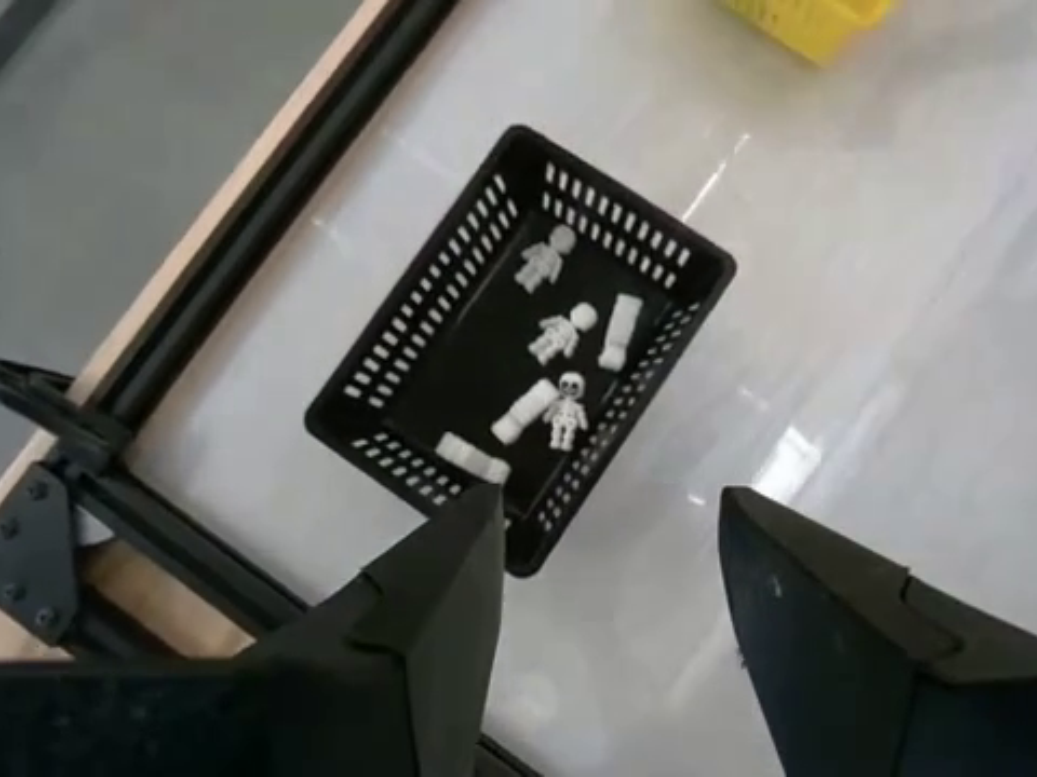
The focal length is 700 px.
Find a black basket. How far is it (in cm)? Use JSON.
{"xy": [437, 370], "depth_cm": 33.2}
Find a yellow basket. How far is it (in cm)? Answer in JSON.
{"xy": [819, 35], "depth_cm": 32.2}
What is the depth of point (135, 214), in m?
1.241
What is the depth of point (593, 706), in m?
0.319
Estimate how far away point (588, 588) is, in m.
0.325
